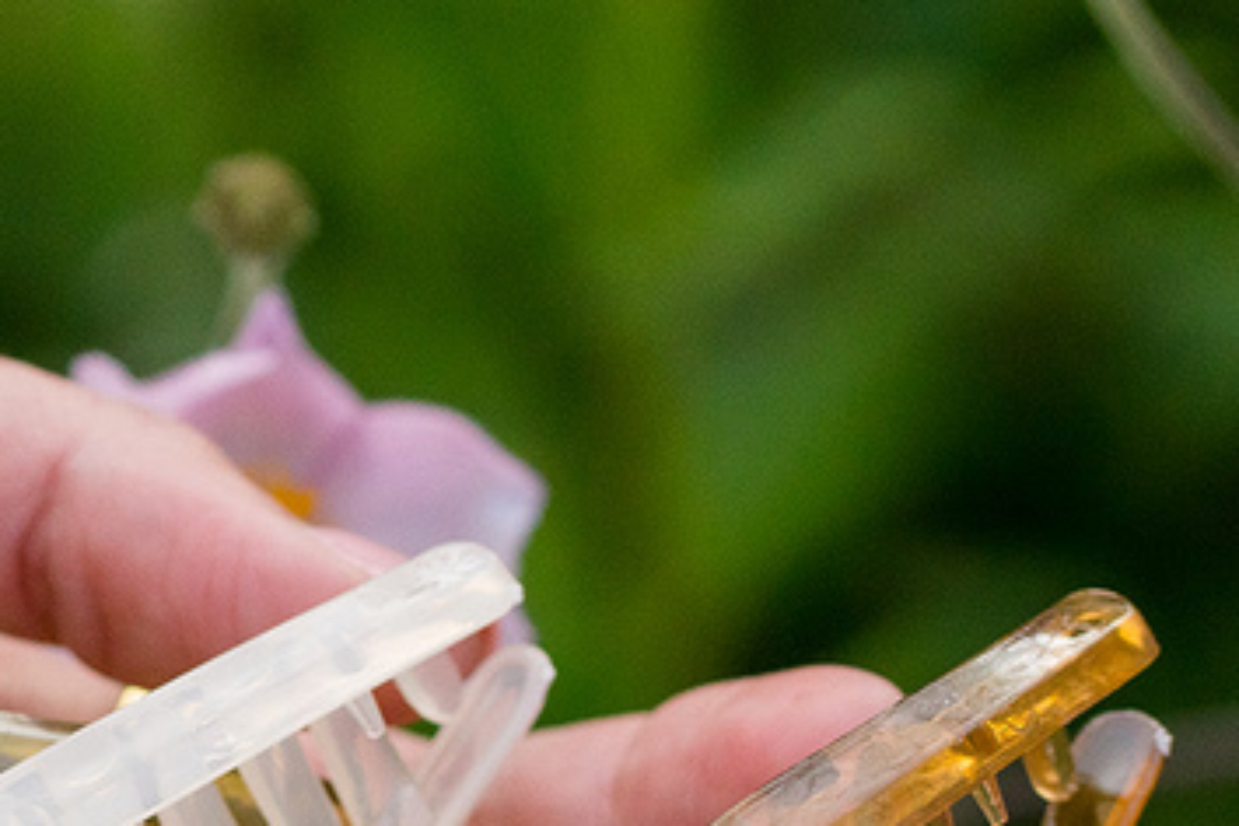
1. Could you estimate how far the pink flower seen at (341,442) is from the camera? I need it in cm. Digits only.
35.3
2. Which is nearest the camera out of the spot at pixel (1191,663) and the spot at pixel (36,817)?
spot at pixel (36,817)
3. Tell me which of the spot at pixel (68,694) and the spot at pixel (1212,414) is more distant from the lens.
spot at pixel (1212,414)
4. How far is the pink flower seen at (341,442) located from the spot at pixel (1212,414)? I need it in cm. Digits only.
10.1
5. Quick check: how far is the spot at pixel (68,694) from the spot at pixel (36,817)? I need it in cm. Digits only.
5.0
